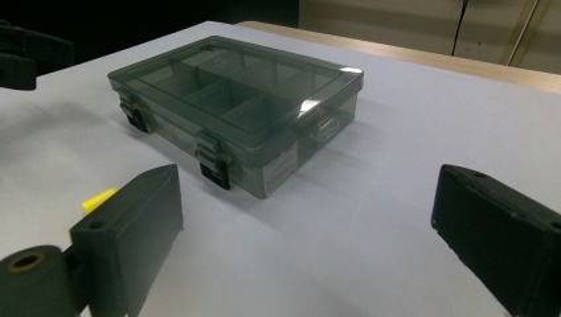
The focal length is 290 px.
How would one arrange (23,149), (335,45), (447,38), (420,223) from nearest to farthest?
(420,223) → (23,149) → (335,45) → (447,38)

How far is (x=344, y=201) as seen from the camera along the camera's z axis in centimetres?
18.9

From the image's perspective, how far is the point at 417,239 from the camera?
16.4cm

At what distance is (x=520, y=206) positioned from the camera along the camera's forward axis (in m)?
0.068

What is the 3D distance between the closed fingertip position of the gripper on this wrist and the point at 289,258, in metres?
0.070

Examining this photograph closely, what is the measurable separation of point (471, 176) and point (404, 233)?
9.4 centimetres

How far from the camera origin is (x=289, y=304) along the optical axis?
0.142 metres

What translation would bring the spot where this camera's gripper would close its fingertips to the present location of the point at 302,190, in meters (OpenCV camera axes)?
(0.007, 0.016, 0.087)

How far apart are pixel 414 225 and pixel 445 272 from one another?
1.21 inches

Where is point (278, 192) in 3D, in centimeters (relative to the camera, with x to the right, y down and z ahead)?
(-0.1, 2.4, 20.1)

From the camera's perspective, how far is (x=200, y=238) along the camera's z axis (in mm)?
175

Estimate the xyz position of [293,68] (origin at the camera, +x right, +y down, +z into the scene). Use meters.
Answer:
(0.012, -0.085, 0.270)

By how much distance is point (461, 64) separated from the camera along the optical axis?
1.274 ft

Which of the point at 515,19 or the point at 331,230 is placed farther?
the point at 515,19

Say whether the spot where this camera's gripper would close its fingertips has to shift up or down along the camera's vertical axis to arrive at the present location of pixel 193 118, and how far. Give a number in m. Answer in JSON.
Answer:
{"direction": "up", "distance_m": 0.034}

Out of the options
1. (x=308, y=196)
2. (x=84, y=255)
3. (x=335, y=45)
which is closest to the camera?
(x=84, y=255)

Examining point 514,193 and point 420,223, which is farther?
point 420,223

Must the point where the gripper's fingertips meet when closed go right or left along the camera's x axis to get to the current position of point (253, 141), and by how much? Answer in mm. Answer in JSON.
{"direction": "left", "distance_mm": 25}

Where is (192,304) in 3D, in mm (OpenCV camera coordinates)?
(-44, 74, 145)

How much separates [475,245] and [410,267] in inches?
3.21

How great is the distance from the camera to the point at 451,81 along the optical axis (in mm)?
306

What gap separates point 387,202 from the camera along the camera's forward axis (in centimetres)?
18.6

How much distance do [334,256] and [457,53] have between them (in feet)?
4.632

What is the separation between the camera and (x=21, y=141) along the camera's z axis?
0.275 m

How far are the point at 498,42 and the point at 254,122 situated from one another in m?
1.380

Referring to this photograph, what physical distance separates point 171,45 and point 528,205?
1.659 feet

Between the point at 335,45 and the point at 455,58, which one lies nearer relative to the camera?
the point at 455,58
